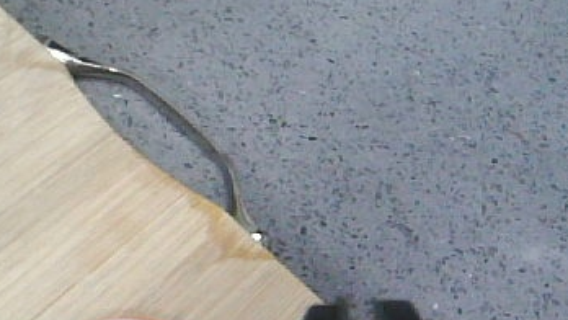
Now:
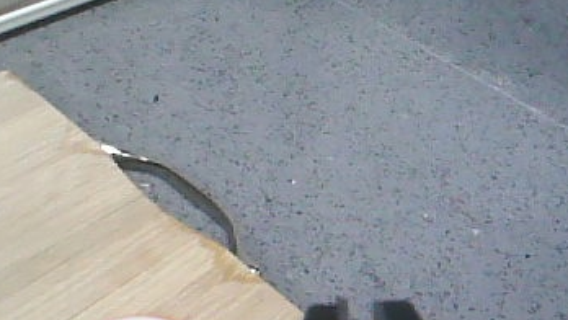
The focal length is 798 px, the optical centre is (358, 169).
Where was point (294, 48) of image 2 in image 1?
out of view
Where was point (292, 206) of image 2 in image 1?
[303, 129]
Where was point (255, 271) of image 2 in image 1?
[260, 239]
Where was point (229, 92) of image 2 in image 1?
out of view
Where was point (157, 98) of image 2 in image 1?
out of view
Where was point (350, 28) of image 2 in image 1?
out of view
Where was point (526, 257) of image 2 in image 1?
out of view
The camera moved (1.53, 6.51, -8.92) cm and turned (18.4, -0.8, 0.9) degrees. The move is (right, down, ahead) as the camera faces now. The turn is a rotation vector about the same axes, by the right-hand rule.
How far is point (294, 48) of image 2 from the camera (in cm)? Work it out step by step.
Same point in image 1: out of view, so can't triangulate
Estimated depth: about 48.1 cm
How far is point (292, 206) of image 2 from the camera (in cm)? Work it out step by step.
Same point in image 1: (303, 129)
Lens distortion: small
With the camera's turn undone = (303, 129) rotated by (-18.4, 0.8, -0.9) degrees = (314, 392)
Parallax in y = 392 - 206 = 186 px
Pixels from centre = 392 - 169 = 223 px
Depth = (focal length * move down - pixels from centre * move ahead) / parallax = (798 * 6.51 - 223 * (-8.92)) / 186 = (5194.98 - (-1989.16)) / 186 = 7184.14 / 186 = 38.6 cm
